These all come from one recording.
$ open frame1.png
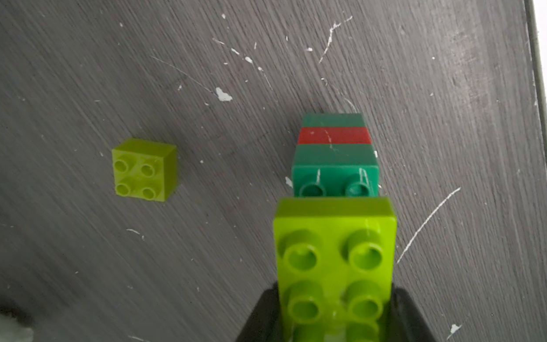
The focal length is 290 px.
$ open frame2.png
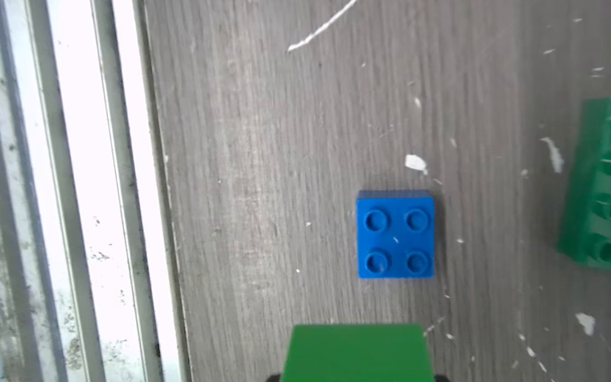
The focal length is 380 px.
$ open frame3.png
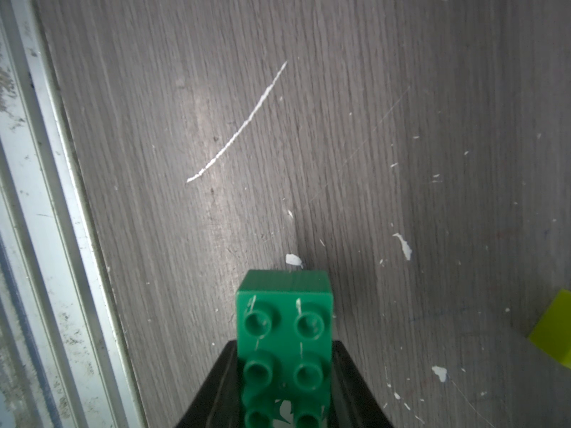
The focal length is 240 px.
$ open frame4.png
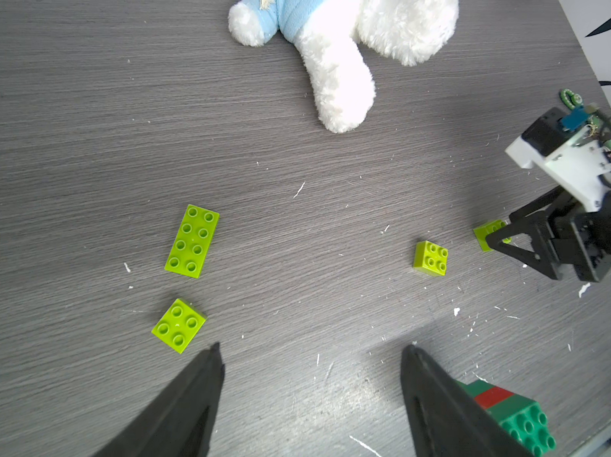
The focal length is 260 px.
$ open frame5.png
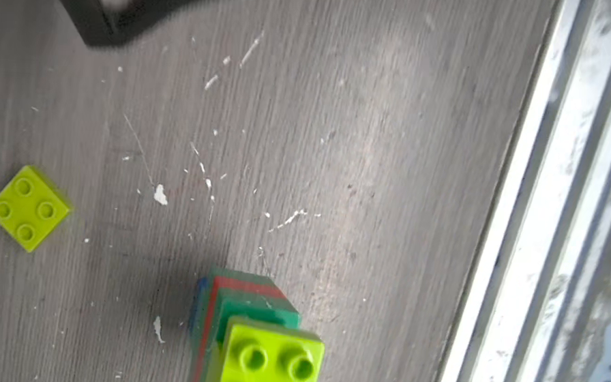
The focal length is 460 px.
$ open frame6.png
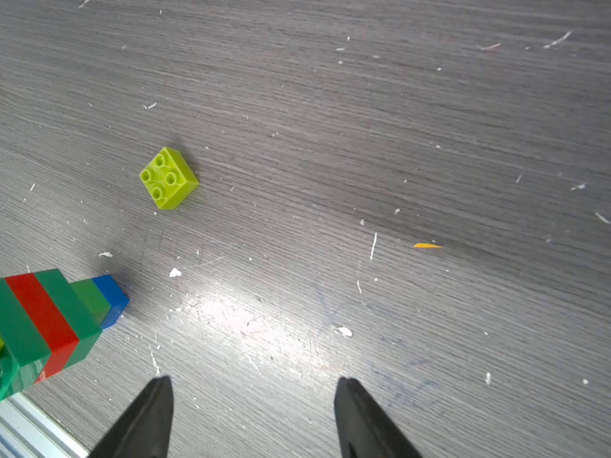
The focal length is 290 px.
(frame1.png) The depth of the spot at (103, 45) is 19.7 centimeters.
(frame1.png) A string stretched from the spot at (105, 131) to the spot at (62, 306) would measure 17.3 centimeters.
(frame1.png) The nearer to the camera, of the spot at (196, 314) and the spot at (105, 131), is the spot at (105, 131).
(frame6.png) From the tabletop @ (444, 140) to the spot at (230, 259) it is 16.0 centimeters.
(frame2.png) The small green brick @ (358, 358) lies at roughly 7.7 centimeters from the camera.
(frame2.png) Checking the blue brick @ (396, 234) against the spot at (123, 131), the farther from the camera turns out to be the spot at (123, 131).
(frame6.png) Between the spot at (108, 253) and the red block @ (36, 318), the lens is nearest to the red block @ (36, 318).
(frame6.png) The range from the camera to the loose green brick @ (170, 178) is 20.8 centimeters.
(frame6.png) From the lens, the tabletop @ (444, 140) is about 18.9 centimeters away.
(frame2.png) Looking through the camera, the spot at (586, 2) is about 13.9 centimeters away.
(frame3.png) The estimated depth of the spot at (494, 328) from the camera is 12.9 centimeters.
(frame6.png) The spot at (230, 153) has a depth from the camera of 21.8 centimeters.
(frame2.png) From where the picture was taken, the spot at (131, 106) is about 18.8 centimeters away.
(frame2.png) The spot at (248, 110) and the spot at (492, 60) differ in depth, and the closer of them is the spot at (492, 60).
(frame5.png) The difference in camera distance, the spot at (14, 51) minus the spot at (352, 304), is -6.5 centimeters.
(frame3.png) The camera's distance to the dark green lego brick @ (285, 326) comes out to 7.7 centimeters.
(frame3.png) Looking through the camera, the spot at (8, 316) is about 15.9 centimeters away.
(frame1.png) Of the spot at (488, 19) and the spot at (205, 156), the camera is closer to the spot at (488, 19).
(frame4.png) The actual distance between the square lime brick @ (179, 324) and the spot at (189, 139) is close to 18.1 centimeters.
